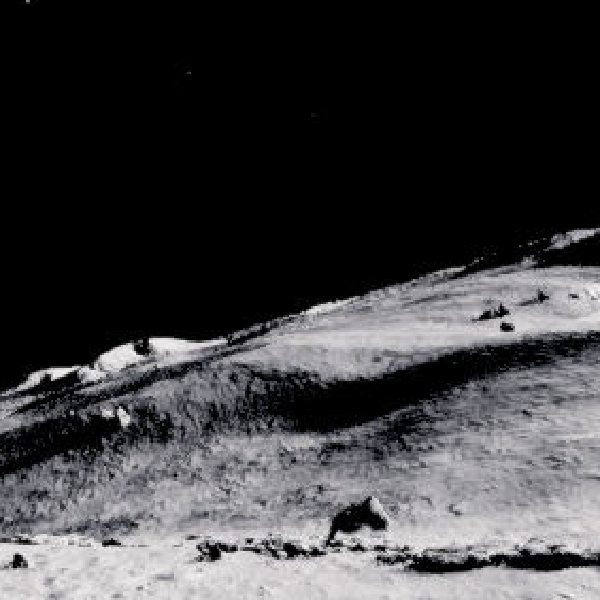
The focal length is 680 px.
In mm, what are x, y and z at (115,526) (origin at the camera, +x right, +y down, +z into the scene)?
(-17049, 20847, 72352)

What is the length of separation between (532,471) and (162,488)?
50307mm

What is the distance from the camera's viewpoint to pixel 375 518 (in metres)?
37.7

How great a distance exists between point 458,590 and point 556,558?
140 inches

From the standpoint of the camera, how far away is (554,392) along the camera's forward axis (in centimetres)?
6673

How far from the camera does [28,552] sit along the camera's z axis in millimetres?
31202

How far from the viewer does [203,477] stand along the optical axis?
83.0 meters

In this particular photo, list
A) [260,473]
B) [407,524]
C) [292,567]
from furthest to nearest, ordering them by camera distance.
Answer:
[260,473], [407,524], [292,567]

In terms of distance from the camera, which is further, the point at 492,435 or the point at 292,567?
the point at 492,435

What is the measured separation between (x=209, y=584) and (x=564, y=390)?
52.6 metres

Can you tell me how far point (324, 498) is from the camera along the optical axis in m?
57.8

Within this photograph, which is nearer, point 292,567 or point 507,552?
point 507,552

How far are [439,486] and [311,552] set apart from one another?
23.7 metres

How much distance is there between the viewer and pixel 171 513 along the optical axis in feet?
233

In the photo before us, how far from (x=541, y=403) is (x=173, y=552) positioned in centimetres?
4410

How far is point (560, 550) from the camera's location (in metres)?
20.8

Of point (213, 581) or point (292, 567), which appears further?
point (292, 567)

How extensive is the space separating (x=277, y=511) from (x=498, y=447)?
18744 mm

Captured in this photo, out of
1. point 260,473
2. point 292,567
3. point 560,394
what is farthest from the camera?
point 260,473

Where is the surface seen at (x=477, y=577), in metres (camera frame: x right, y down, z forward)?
(5.04, 7.45, 20.09)

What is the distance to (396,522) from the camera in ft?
139

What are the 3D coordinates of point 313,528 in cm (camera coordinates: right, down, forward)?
(121, 1374, 4573)

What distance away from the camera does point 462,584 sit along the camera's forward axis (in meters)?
19.5
